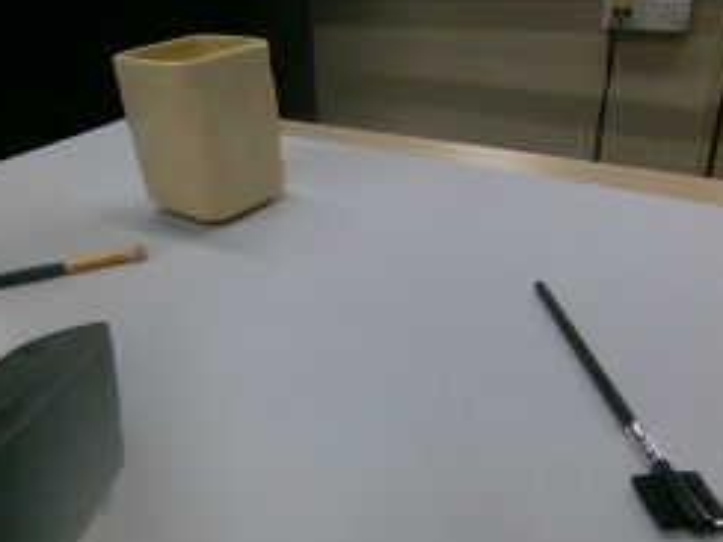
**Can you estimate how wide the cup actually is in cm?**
9.8

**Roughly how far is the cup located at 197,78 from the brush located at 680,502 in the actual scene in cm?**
34.1

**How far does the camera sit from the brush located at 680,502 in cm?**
21.3

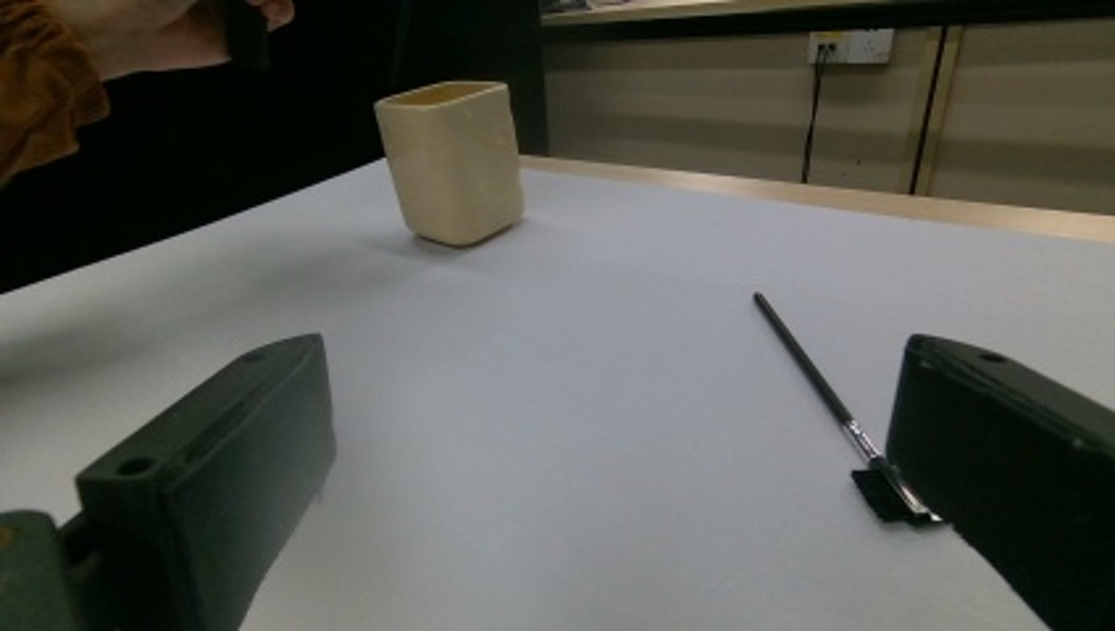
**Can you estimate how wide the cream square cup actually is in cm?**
10.0

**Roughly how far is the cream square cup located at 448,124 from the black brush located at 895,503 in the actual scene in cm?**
34.0

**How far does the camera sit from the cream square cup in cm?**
39.7

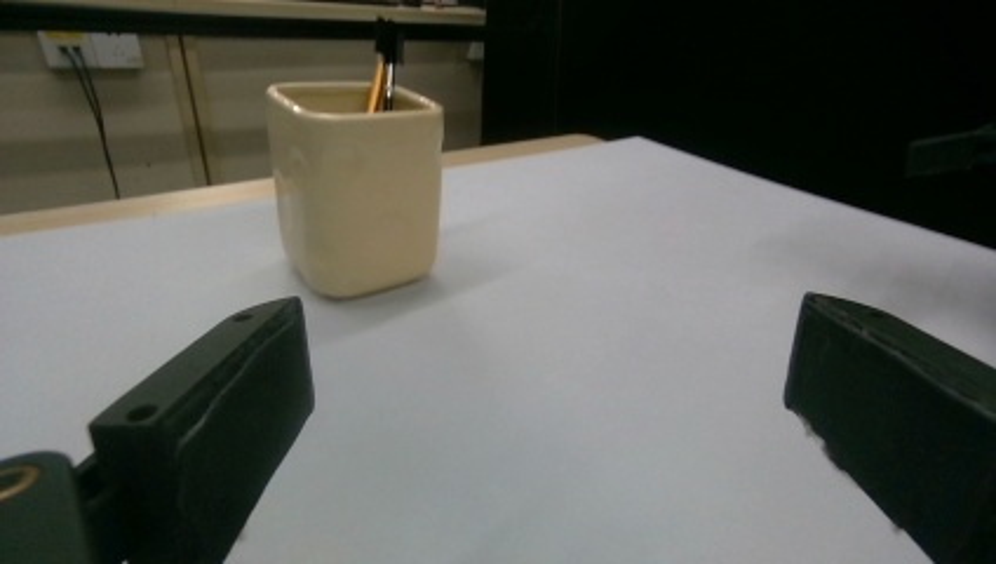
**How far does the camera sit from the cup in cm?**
25.8

